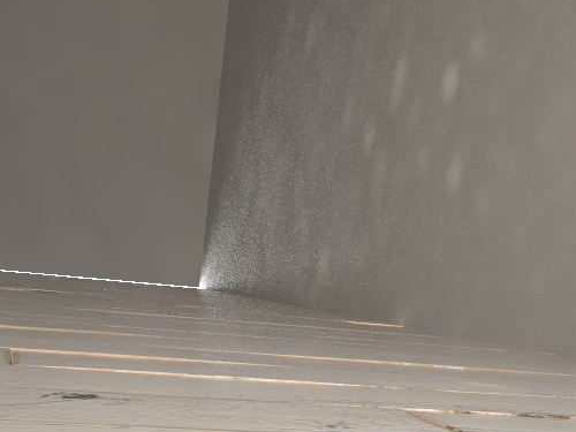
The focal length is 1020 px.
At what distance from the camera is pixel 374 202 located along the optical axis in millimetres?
3028

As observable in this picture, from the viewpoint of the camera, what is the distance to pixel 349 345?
5.36 feet

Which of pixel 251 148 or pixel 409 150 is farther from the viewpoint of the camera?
pixel 251 148

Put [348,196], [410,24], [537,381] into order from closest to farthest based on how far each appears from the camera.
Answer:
[537,381] < [410,24] < [348,196]

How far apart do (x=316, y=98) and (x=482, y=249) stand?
5.21ft

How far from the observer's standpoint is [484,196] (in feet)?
7.61

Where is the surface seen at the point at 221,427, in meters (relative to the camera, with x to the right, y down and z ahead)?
(-0.04, 0.14, 0.66)

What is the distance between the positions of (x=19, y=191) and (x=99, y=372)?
4.63 metres

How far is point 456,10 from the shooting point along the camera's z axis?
102 inches

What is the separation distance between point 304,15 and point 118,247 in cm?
199

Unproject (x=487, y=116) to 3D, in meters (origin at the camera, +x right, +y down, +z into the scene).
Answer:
(0.47, -0.23, 2.35)

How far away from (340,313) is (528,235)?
3.95 feet

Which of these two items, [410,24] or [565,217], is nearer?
[565,217]

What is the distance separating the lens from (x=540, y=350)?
200 centimetres

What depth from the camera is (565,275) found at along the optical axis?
194 cm

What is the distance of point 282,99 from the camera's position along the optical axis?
13.9ft

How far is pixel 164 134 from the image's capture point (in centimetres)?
559

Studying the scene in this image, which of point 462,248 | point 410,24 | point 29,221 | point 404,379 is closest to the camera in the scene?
point 404,379

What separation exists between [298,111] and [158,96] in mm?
1785

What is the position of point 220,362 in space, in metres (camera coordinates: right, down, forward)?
(-0.07, 0.16, 1.13)

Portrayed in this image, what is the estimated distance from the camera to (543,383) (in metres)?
1.22

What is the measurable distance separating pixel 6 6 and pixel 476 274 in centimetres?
382

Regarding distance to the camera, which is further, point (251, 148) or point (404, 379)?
point (251, 148)
